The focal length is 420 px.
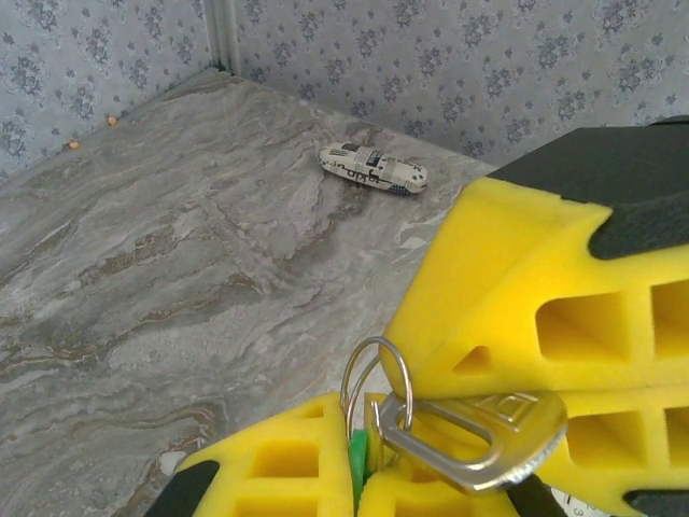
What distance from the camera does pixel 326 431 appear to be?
7.2 cm

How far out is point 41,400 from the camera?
381 mm

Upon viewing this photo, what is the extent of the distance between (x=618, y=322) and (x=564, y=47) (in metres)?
0.68

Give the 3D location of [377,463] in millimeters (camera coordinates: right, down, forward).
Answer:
(4, 31, 63)

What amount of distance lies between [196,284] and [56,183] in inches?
10.79

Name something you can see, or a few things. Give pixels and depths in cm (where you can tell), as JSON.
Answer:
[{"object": "keyring", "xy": [377, 372]}, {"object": "silver key", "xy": [474, 431], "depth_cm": 6.0}]

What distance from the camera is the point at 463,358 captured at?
62 millimetres

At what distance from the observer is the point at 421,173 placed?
0.59 metres

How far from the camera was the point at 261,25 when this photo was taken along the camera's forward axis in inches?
31.25

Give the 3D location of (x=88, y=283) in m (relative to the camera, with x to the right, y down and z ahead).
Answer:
(-0.291, 0.027, 0.467)

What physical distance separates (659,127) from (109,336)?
0.48m

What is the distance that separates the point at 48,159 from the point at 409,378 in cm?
71.4

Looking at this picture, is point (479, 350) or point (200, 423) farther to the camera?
point (200, 423)

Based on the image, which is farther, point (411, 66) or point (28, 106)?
point (411, 66)

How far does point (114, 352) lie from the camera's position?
417 millimetres

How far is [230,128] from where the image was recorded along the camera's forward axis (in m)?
0.69

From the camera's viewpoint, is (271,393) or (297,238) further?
(297,238)

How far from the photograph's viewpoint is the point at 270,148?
660 millimetres
